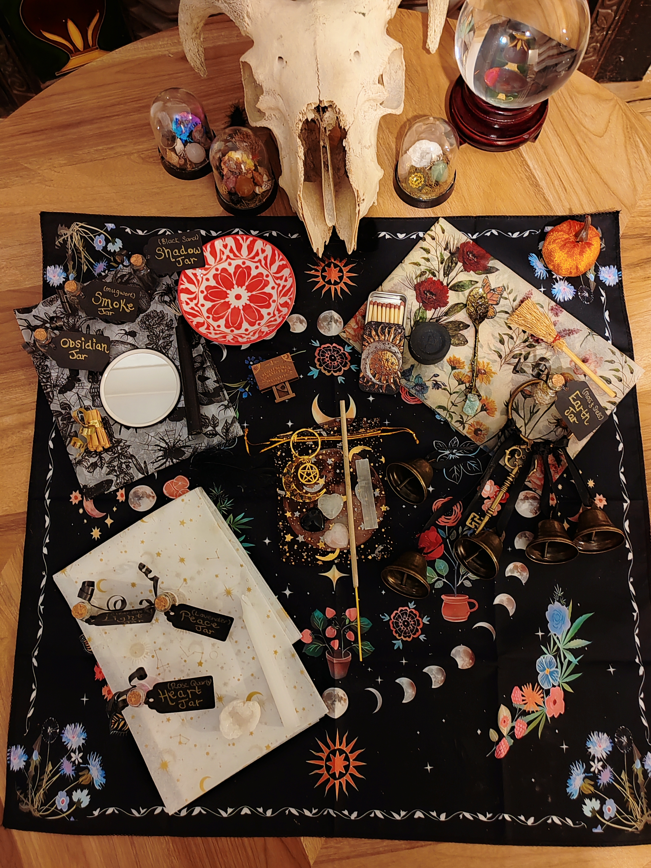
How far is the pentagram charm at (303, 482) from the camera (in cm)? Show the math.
Opposite edges: (305, 459), (305, 501)
True span: about 3.5 cm
Span in pixels = 501 - 459 = 42 px
Focal length: about 680 px
Depth = focal length * true span / span in pixels = 680 * 3.5 / 42 = 56.7 cm
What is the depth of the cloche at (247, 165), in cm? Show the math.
Opposite edges: (226, 127), (256, 215)
True span: about 7.7 cm
Span in pixels = sqrt((256 - 226)^2 + (215 - 127)^2) = 93 px
Depth = focal length * true span / span in pixels = 680 * 7.7 / 93 = 56.3 cm
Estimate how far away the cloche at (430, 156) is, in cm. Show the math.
Opposite edges: (431, 116), (419, 207)
True span: about 7.6 cm
Span in pixels = sqrt((431 - 419)^2 + (207 - 116)^2) = 92 px
Depth = focal length * true span / span in pixels = 680 * 7.6 / 92 = 56.2 cm
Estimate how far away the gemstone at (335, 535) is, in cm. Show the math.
Opposite edges: (336, 522), (336, 548)
True span: about 2.1 cm
Span in pixels = 548 - 522 = 26 px
Depth = focal length * true span / span in pixels = 680 * 2.1 / 26 = 54.9 cm
